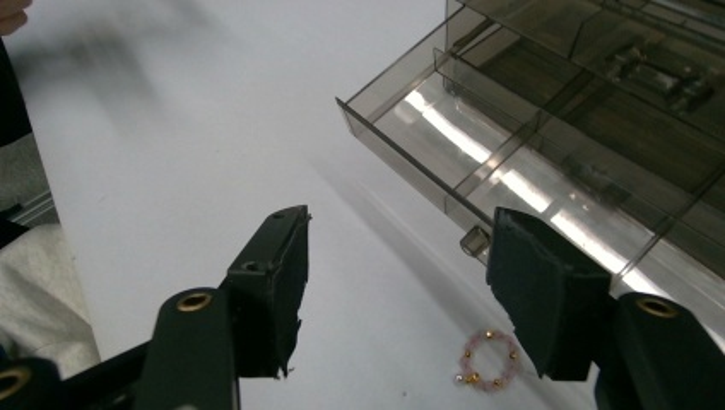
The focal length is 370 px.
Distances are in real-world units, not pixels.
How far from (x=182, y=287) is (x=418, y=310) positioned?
0.459 ft

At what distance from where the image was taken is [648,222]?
186 millimetres

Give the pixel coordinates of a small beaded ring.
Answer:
(491, 359)

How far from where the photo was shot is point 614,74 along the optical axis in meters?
0.148

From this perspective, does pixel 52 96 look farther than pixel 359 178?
Yes

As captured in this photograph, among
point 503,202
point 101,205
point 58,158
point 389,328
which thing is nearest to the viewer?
point 389,328

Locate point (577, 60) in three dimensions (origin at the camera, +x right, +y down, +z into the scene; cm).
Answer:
(9.6, -6.4, 16.5)

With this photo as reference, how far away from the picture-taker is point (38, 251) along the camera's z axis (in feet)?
1.187

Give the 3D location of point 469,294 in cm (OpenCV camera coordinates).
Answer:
(5.5, 4.6, 19.1)

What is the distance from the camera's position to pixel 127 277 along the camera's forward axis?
0.762ft

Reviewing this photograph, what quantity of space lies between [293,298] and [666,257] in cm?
19.4

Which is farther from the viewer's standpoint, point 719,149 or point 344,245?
point 344,245

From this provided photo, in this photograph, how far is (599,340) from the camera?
0.233ft

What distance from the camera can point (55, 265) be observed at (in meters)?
0.357

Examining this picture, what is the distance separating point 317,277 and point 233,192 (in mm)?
89

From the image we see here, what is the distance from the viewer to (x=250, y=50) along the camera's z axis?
330mm

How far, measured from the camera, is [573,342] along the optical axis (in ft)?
0.235

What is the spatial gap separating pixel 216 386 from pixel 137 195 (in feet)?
0.856
